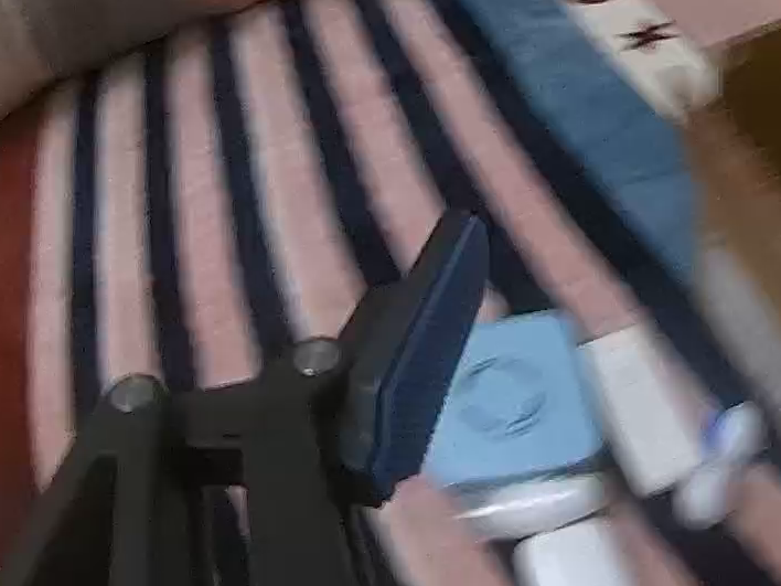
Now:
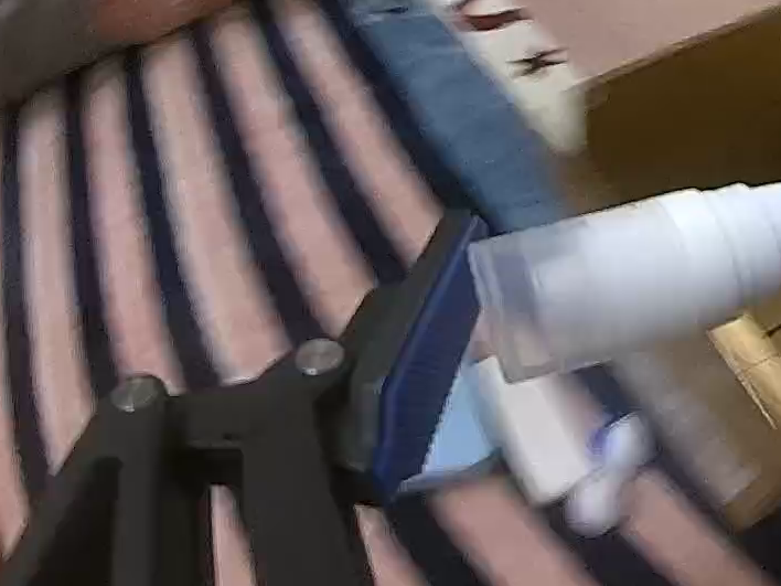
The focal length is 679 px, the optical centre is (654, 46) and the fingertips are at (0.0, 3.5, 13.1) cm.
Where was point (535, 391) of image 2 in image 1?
[645, 376]
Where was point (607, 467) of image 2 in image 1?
[719, 458]
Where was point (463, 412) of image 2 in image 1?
[570, 396]
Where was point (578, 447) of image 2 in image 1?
[689, 437]
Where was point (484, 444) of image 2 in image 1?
[590, 430]
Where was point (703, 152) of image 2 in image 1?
out of view
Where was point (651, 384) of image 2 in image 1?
[769, 371]
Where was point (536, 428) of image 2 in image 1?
[644, 416]
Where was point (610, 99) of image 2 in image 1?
[747, 62]
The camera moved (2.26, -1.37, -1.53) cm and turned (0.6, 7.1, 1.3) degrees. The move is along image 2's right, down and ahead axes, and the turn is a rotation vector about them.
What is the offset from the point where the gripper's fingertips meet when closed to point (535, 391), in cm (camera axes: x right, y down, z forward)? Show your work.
Same point in image 1: (645, 376)
Lens distortion: too large to triangulate
Depth by eye ≈ 30.4 cm
Right of the camera ≈ -5.9 cm
Down from the camera ≈ 17.2 cm
From the fingertips = (right, down, depth) - fingertips = (-5.9, 17.2, 30.4) - (0.0, 3.5, 13.1) = (-5.9, 13.7, 17.3) cm
Between the fingers? no
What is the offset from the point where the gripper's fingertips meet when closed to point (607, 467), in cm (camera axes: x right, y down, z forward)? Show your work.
Same point in image 1: (719, 458)
Lens distortion: too large to triangulate
Depth by eye ≈ 27.0 cm
Right of the camera ≈ -2.2 cm
Down from the camera ≈ 19.5 cm
From the fingertips = (right, down, depth) - fingertips = (-2.2, 19.5, 27.0) - (0.0, 3.5, 13.1) = (-2.2, 16.0, 13.9) cm
Between the fingers? no
